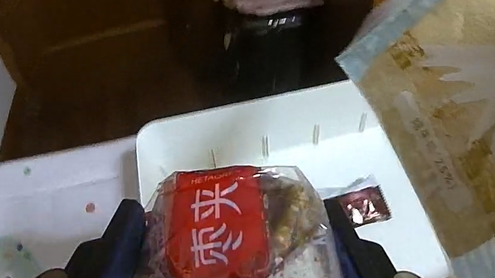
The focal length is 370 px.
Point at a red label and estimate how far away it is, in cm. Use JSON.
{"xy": [218, 243], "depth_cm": 9.2}
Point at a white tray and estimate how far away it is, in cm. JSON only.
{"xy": [326, 131], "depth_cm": 41.4}
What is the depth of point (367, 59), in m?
0.169
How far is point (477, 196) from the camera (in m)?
0.127
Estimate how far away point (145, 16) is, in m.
1.439
